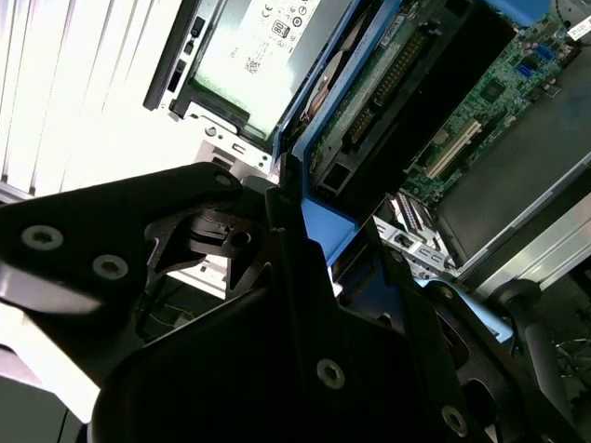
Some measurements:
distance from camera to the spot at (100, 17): 41 cm
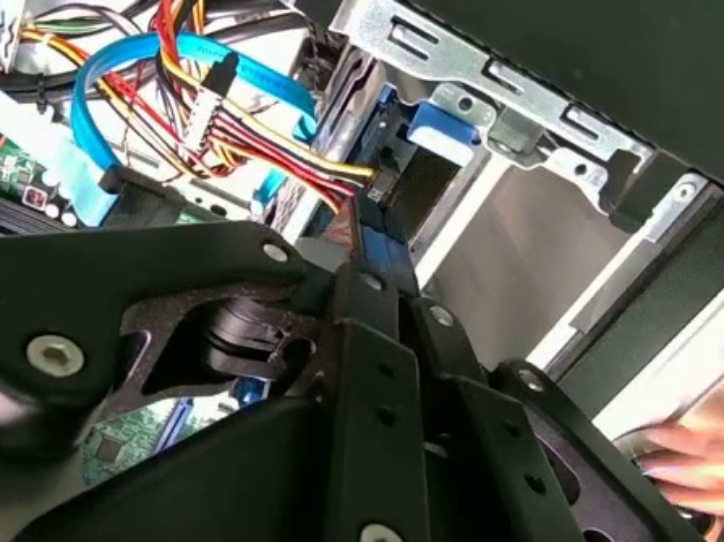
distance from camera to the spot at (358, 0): 14 cm
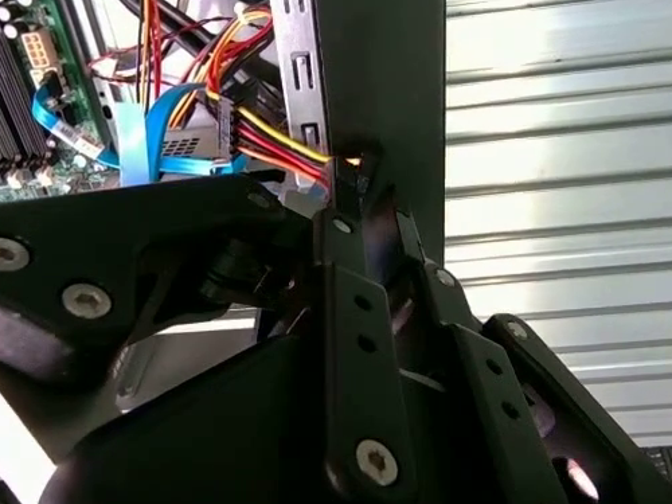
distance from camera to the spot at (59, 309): 7 cm
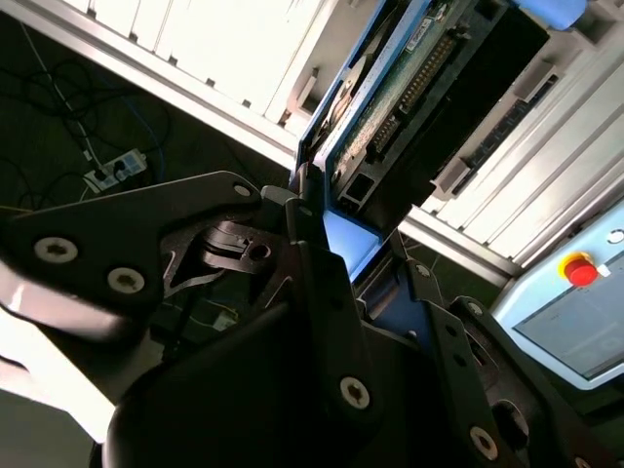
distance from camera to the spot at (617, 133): 39 cm
